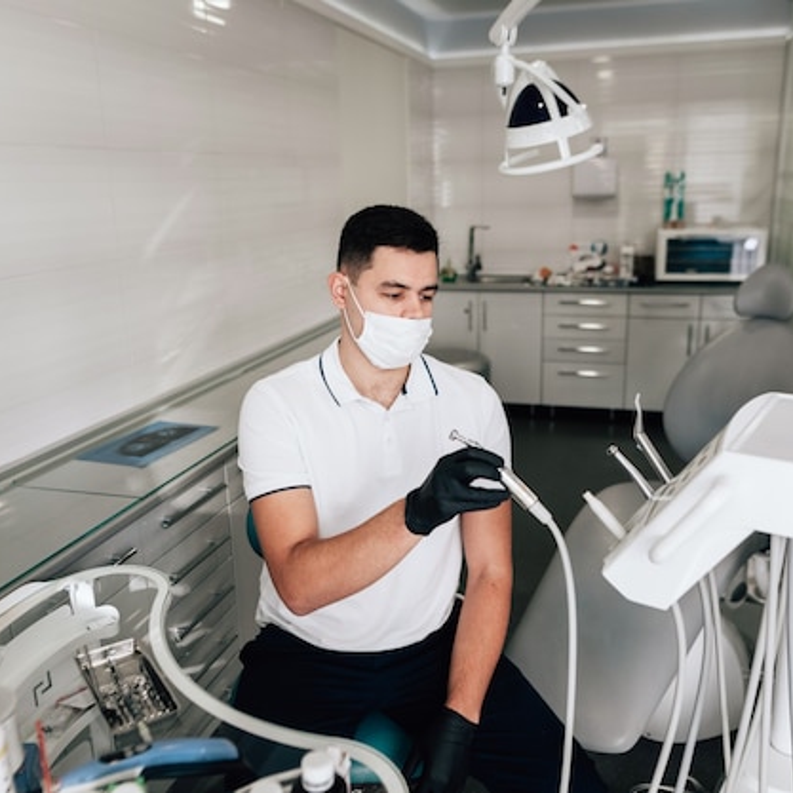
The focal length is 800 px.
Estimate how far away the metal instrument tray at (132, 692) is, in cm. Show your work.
Edge pixels: (106, 644), (147, 727)
True span ≈ 12.5 cm
Span in pixels = √((147 − 106)² + (727 − 644)²) = 93 px
Distance from the camera = focal length × true span / span in pixels = 800 × 12.5 / 93 = 107.5 cm
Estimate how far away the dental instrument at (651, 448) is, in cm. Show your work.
Edge pixels: (633, 398), (668, 483)
True span ≈ 14.6 cm
Span in pixels = √((668 − 633)² + (483 − 398)²) = 92 px
Distance from the camera = focal length × true span / span in pixels = 800 × 14.6 / 92 = 127.0 cm
